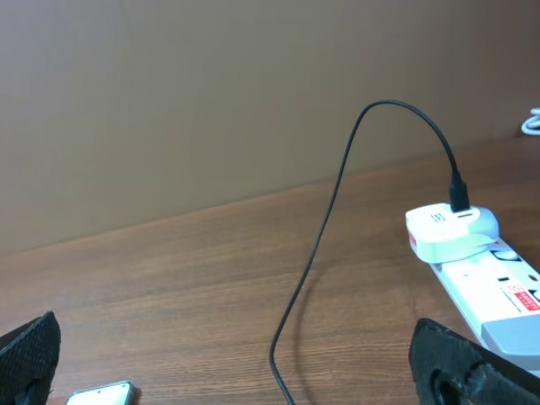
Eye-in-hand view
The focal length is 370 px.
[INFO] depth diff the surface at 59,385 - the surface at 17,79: -21.2 centimetres.
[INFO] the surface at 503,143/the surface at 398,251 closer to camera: The surface at 398,251.
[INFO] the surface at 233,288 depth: 42.9 centimetres.
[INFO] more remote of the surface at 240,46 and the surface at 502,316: The surface at 240,46.
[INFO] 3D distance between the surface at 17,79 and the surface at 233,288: 51.2 centimetres.
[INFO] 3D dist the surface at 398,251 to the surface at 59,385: 38.7 centimetres.
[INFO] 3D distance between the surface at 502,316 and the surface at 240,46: 46.1 centimetres.
